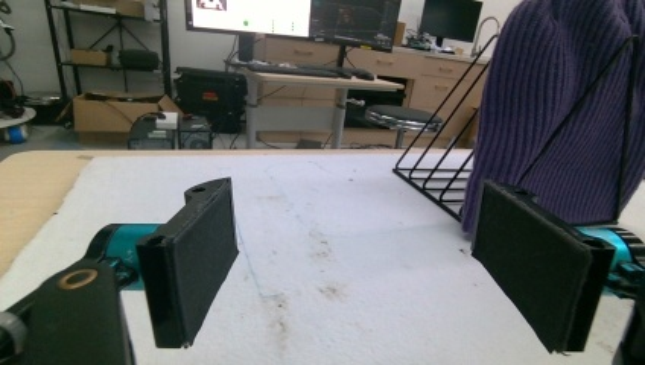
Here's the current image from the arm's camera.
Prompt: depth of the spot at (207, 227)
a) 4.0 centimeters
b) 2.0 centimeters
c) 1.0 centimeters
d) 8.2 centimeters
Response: d) 8.2 centimeters

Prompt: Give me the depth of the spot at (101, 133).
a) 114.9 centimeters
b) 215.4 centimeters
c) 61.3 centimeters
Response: b) 215.4 centimeters

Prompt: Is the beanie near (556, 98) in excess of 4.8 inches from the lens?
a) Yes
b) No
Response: a) Yes

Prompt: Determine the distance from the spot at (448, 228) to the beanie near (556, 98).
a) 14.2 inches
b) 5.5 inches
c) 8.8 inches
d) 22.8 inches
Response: b) 5.5 inches

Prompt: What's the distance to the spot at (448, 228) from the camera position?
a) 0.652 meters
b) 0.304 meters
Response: b) 0.304 meters

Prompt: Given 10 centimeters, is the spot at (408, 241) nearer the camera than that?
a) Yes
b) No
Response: b) No

